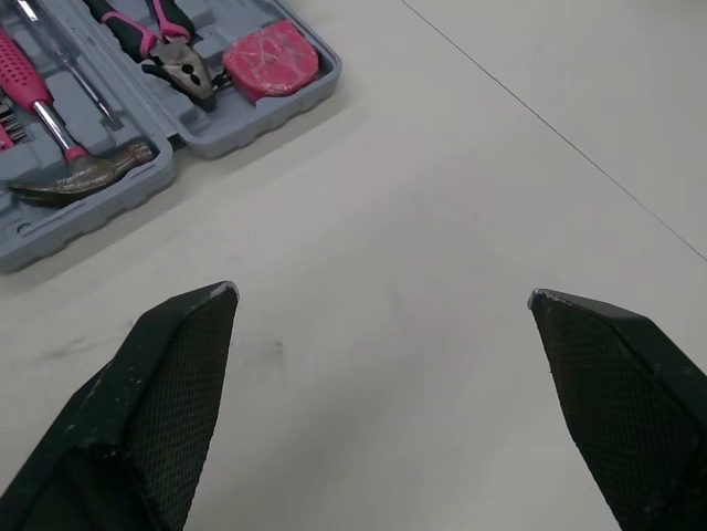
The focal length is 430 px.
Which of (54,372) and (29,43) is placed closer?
(54,372)

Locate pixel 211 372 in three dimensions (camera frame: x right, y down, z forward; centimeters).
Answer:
(-2.8, 2.1, 8.4)

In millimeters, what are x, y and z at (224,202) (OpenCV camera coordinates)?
(-80, -39, 261)

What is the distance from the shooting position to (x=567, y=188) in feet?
0.98

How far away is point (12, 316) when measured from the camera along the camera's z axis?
225mm

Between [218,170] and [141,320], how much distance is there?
0.21 meters

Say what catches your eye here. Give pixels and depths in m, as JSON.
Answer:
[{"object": "case", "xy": [133, 122], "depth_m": 0.262}]

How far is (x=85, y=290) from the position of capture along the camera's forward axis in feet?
0.77

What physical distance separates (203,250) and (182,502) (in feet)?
0.64

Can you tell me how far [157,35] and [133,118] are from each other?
7.6 centimetres

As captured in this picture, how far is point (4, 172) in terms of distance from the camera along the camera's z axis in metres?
0.24

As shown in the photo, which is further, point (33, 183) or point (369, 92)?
point (369, 92)

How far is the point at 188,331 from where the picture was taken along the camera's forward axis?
2.84 inches

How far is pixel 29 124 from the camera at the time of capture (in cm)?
26.1

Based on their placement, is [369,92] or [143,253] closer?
[143,253]

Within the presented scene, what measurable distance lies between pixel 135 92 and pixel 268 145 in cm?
8.8

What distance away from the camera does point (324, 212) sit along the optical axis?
26.6cm

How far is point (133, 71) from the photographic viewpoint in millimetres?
274
